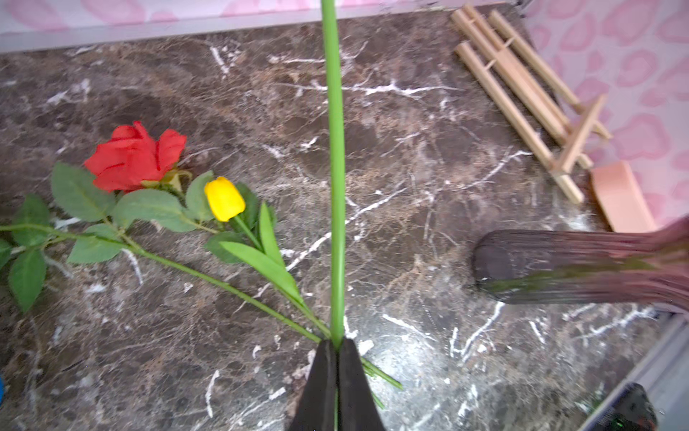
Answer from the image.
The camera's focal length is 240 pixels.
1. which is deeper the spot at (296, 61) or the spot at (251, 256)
the spot at (296, 61)
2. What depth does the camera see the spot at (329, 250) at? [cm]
31.9cm
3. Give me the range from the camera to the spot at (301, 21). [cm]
37.6cm
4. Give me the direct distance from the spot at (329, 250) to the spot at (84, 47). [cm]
36.9cm
